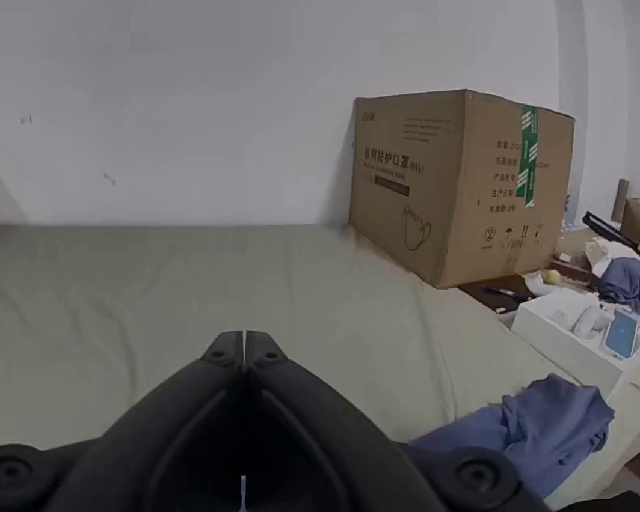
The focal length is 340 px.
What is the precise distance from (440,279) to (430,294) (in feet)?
0.189

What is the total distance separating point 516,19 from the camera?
54.69 inches

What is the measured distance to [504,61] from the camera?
1.440m

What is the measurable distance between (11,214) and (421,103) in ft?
4.837

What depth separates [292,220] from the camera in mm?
1319

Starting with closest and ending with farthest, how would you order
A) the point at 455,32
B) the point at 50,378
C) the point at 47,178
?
the point at 50,378, the point at 47,178, the point at 455,32

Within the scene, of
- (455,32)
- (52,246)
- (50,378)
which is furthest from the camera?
(455,32)

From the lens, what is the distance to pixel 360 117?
1221mm

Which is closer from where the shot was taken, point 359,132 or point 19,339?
point 19,339

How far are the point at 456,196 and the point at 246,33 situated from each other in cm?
88.2

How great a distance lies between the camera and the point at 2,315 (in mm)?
472

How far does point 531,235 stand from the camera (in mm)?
941

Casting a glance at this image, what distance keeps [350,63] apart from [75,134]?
1.069 meters

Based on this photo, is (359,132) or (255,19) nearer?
(255,19)

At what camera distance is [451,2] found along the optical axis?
4.000 feet

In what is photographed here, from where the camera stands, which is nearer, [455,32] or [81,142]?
[81,142]

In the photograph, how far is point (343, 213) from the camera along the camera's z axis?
1387mm

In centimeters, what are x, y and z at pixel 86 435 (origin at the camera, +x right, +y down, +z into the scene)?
(-27.0, 24.5, 32.9)

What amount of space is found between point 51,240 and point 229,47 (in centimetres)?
90.5

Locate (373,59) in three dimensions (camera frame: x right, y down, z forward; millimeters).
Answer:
(242, -757, 1194)

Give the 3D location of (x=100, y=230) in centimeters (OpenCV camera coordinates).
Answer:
(-74.3, -6.3, 99.8)

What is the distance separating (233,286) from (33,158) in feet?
2.980

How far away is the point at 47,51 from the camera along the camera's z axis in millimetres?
759
